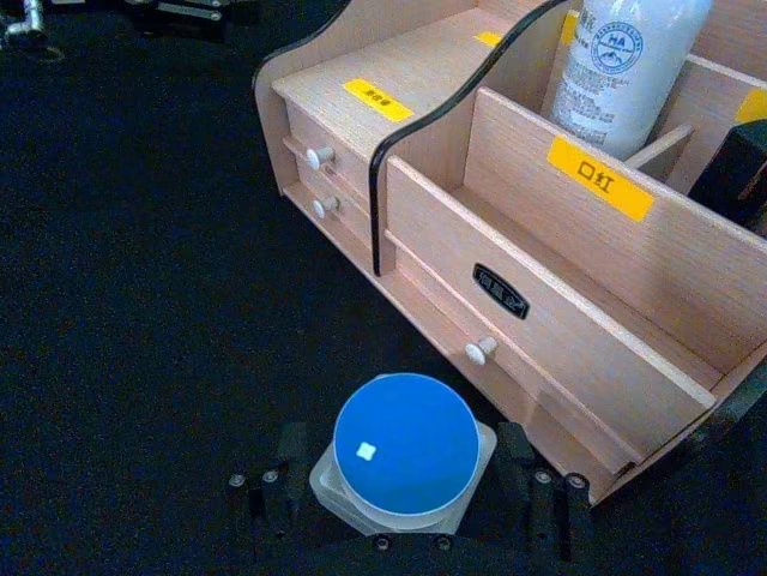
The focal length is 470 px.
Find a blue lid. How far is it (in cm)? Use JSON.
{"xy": [405, 443], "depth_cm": 17.2}
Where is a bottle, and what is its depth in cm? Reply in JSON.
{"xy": [632, 45], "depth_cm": 17.3}
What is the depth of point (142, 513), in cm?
20.9
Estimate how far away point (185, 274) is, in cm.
29.6
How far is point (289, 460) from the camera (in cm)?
14.2
